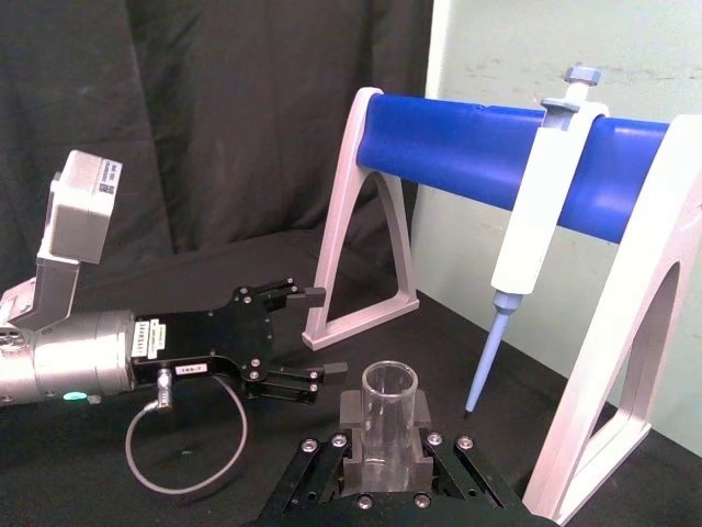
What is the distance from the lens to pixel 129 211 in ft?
2.160

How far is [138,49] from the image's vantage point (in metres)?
0.580

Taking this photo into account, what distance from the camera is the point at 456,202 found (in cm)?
90.2

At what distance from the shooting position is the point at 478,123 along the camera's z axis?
32.2 centimetres

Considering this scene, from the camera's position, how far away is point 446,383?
18.01 inches

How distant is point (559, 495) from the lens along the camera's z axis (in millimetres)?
280

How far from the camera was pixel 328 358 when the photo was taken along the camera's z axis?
488mm

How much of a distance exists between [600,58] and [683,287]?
476mm

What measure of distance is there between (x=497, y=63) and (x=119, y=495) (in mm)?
802

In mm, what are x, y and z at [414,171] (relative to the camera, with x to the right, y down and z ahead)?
(56, -81, 378)

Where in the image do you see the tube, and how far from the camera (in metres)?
(389, 408), 0.138 metres

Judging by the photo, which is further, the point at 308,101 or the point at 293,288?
the point at 308,101

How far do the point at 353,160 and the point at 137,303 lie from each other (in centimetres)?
37.3

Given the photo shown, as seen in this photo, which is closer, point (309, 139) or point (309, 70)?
point (309, 70)

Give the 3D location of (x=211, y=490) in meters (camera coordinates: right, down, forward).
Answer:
(-0.109, 0.177, 0.336)

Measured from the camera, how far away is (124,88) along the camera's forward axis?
1.937 ft

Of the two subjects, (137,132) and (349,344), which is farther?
(137,132)

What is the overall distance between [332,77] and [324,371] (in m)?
0.572
